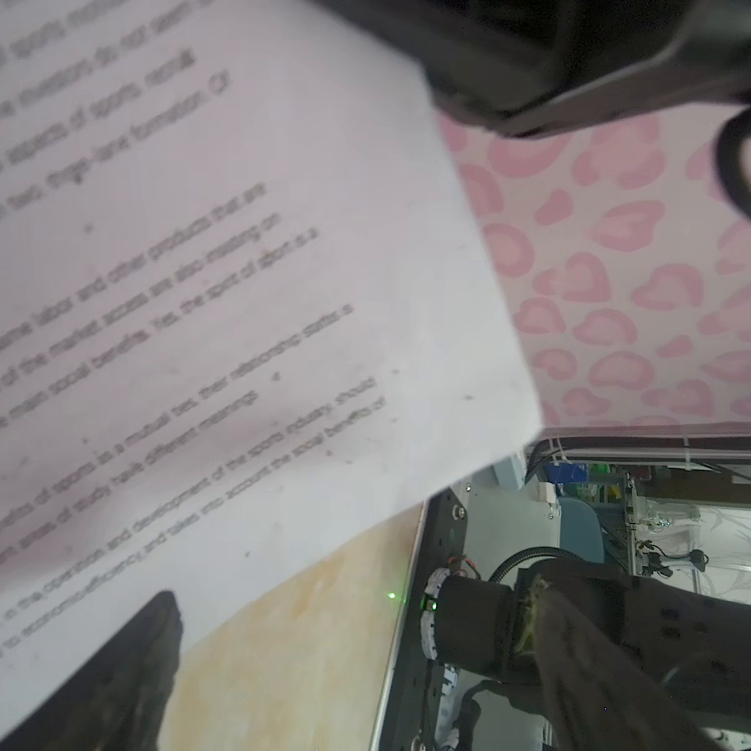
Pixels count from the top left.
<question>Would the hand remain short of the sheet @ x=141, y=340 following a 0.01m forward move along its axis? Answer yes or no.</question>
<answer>Yes.</answer>
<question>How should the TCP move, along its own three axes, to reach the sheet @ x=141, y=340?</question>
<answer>Move the gripper 4.6cm to the left, 5.2cm up and 2.5cm forward.</answer>
